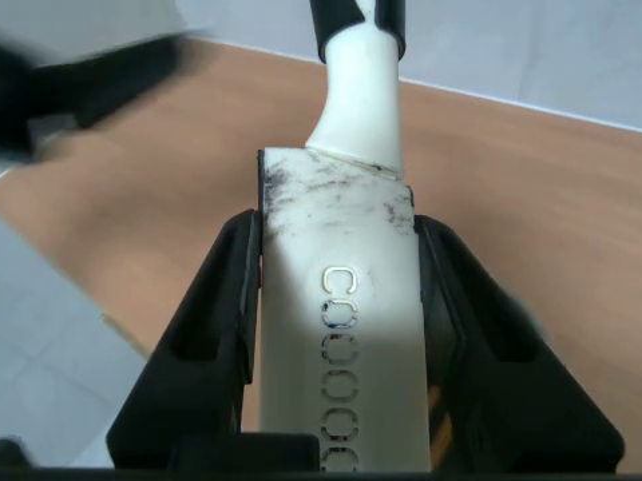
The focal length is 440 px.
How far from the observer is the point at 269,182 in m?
0.127

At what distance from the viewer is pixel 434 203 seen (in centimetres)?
58.1

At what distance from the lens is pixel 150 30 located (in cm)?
86.6

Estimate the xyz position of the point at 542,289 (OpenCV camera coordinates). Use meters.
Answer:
(0.237, 0.052, 0.478)

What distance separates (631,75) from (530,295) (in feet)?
0.919

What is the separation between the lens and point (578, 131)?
0.580 metres

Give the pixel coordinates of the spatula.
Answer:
(340, 289)

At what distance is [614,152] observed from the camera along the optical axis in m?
0.552

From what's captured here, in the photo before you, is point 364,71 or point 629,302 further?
point 629,302

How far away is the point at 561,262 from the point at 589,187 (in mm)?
117

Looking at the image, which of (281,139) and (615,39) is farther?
(281,139)

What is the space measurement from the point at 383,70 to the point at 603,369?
1.330ft

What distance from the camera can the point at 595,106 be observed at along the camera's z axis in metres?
0.554

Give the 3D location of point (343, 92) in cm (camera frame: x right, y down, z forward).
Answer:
(0.7, -4.6, 13.6)

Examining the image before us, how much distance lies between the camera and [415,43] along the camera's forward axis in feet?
2.069

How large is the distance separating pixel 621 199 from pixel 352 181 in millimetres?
519

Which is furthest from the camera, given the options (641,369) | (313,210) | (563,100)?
(563,100)

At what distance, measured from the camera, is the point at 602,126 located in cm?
56.7
